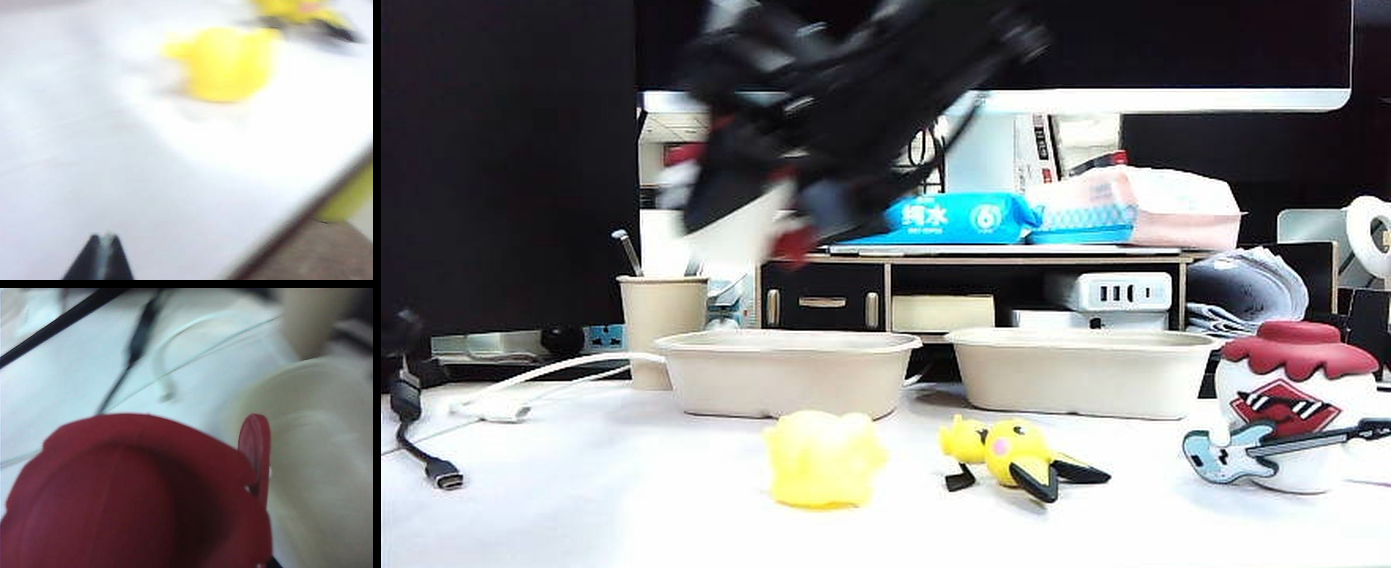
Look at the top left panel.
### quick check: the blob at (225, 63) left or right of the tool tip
Right.

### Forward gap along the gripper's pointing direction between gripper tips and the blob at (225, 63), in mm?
Approx. 137 mm.

